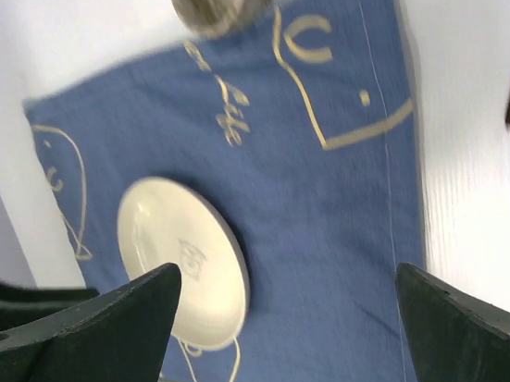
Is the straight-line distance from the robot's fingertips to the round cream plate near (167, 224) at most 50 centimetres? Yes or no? yes
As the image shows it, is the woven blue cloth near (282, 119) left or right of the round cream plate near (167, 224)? right
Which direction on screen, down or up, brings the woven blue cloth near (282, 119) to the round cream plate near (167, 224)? down
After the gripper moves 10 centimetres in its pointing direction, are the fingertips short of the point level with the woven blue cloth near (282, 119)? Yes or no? yes
